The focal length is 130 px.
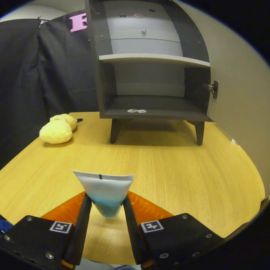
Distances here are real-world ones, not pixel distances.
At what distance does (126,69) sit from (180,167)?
50.3 centimetres

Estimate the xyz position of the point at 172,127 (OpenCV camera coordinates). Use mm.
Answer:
(176, -42, 570)

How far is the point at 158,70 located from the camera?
50.5 cm

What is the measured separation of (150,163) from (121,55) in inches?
14.39

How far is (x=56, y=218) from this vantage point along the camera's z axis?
6.4cm

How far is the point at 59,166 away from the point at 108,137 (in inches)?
9.00

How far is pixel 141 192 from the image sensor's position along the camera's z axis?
0.266 meters

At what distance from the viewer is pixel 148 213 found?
0.091 metres

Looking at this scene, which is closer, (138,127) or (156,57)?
(156,57)

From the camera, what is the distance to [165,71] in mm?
504

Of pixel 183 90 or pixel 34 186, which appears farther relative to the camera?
pixel 183 90

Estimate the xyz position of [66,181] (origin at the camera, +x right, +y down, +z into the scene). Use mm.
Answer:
(-176, 142, 276)

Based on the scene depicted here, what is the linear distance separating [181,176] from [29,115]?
3.157 ft

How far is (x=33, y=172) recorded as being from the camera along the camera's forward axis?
281 mm

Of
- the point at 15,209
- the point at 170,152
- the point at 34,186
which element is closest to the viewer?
the point at 15,209

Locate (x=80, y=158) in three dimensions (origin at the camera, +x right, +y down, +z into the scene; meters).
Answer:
(-0.174, 0.087, 0.369)

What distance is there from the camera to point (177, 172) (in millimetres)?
325

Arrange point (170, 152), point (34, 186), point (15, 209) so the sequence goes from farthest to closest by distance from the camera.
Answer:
point (170, 152), point (34, 186), point (15, 209)

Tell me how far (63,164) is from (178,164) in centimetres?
35.7

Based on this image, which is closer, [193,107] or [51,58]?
[193,107]

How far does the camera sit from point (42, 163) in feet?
1.065

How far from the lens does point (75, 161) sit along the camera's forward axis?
1.161ft

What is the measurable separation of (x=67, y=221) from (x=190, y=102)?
56.5cm
